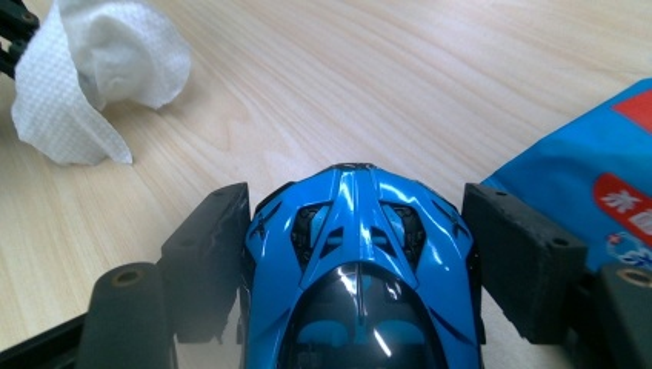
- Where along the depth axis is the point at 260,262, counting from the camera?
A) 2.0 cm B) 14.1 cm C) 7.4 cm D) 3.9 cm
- C
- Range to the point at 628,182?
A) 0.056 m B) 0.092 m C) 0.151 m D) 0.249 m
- B
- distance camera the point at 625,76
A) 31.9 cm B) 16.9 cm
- B
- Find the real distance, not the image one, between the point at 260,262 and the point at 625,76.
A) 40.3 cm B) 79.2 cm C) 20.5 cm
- C
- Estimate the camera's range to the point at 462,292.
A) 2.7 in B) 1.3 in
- A
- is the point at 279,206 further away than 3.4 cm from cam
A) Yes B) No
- A
